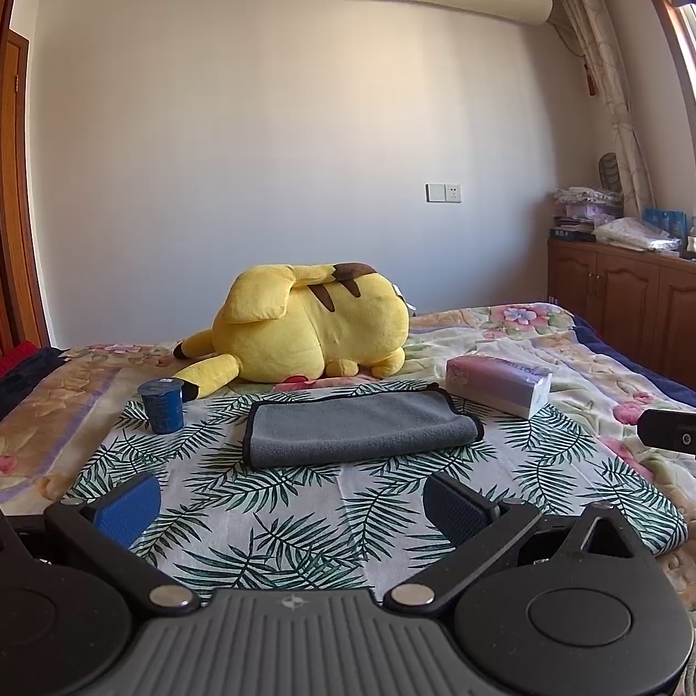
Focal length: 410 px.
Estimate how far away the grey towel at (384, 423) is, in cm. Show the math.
True size ~ 28.8 cm
Edge pixels: (243, 438), (475, 415)
Apparent size = sqrt((475 - 243)**2 + (438 - 415)**2) = 233 px
Distance = focal length * true size / apparent size = 410 * 28.8 / 233 = 50.7 cm
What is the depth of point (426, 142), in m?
1.527
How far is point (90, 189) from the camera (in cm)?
153.5
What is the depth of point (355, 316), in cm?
75.7
